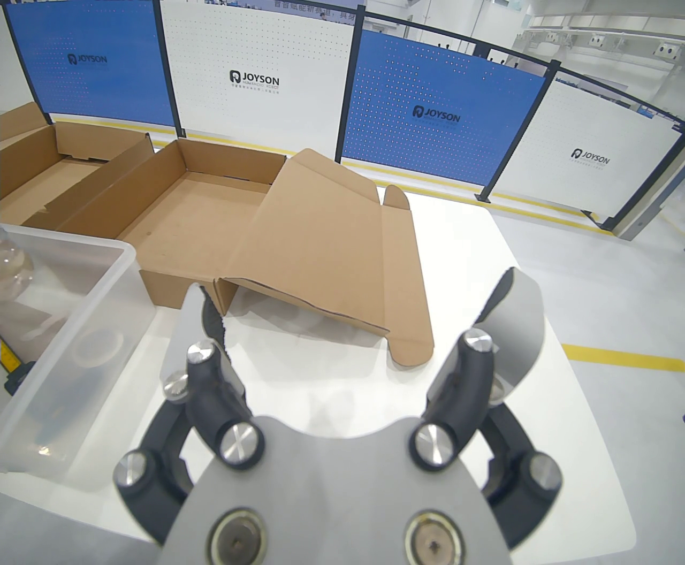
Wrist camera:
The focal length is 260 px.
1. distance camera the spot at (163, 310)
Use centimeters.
30.1
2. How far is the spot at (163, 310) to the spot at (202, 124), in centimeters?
261.2
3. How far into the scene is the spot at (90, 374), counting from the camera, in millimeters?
203
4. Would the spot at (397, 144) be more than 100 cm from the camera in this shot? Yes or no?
Yes.
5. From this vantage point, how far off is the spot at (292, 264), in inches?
12.2
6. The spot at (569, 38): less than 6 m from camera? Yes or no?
Yes.
